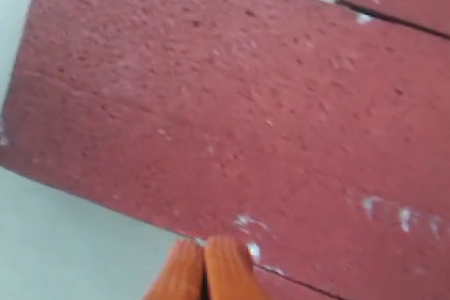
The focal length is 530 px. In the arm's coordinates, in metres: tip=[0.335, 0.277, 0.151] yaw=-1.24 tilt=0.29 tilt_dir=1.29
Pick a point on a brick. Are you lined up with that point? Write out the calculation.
Brick: at (204, 101)
Going straight down, the gripper lands at: (265, 165)
Error right in the image ≈ -0.029 m
Error up in the image ≈ 0.027 m
Image right, in the arm's axes = (cos(yaw), sin(yaw)) = (cos(-1.24), sin(-1.24)) = (0.325, -0.946)
Image up, in the arm's axes = (-sin(yaw), cos(yaw)) = (0.946, 0.325)
Move = error right * image right + error up * image up = -0.029 * (0.325, -0.946) + 0.027 * (0.946, 0.325) = (0.016, 0.036) m
Goal = tip + move = (0.335, 0.277) + (0.016, 0.036) = (0.351, 0.313) m
Length of the move = sqrt(0.016^2 + 0.036^2) = 0.039 m
Lined up (within 0.02 m)? 0.039 >= 0.02, so no
